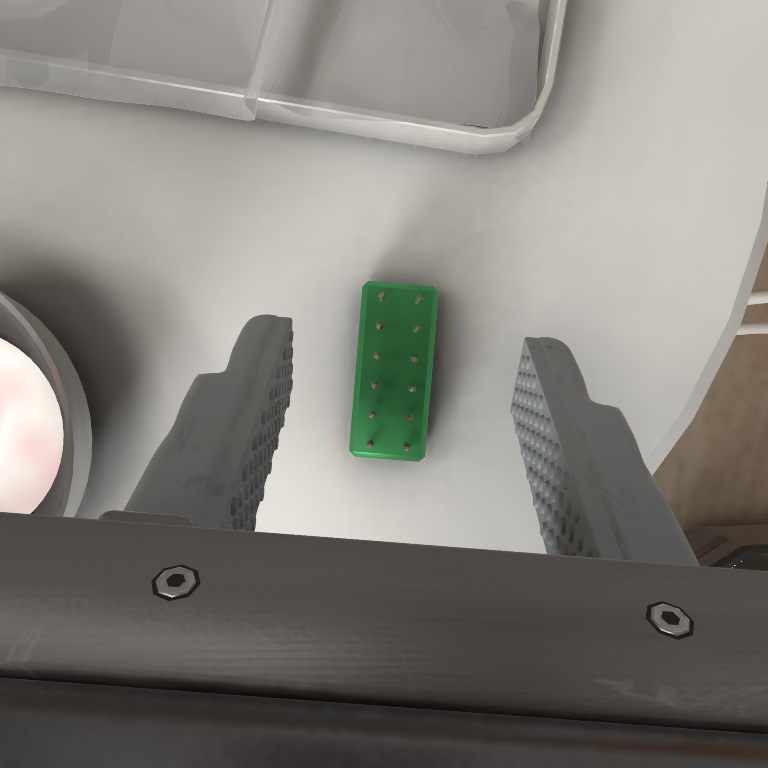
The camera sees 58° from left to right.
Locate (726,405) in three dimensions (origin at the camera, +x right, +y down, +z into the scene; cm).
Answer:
(51.8, 3.3, 104.5)

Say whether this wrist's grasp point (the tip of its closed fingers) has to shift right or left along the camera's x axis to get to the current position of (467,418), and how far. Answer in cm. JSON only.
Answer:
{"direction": "right", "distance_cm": 2.5}

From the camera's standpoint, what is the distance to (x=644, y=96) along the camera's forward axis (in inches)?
9.67

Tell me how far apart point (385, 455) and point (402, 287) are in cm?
5.7

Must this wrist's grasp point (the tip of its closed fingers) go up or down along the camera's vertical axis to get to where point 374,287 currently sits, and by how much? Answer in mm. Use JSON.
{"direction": "up", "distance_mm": 28}

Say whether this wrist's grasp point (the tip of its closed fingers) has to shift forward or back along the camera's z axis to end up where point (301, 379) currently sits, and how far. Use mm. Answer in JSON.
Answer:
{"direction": "forward", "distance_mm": 83}

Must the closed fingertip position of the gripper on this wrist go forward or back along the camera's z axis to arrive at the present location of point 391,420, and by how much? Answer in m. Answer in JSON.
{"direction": "forward", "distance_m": 0.070}

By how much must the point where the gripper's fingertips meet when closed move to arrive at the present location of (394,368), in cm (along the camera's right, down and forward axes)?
(-0.1, 0.0, 6.9)

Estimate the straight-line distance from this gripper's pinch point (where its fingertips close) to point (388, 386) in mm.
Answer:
70

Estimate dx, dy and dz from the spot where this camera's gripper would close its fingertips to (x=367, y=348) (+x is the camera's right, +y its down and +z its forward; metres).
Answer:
(-0.011, -0.007, 0.069)

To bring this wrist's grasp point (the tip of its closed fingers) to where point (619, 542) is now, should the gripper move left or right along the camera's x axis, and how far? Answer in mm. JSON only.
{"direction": "right", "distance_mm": 29}

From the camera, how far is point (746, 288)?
251mm

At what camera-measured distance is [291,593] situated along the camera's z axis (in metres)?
0.07

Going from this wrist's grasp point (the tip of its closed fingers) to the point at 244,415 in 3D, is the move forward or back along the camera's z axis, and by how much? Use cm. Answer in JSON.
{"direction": "back", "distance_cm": 4.3}

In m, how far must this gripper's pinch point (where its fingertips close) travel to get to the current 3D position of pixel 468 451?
0.09

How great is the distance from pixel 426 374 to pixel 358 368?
0.076ft

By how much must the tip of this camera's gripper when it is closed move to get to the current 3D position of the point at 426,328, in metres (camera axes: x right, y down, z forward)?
(0.009, -0.014, 0.069)

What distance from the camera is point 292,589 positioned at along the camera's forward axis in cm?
7.0

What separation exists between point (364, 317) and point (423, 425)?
4.2 cm

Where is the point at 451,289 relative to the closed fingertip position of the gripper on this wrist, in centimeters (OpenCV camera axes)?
(1.9, -2.9, 8.3)
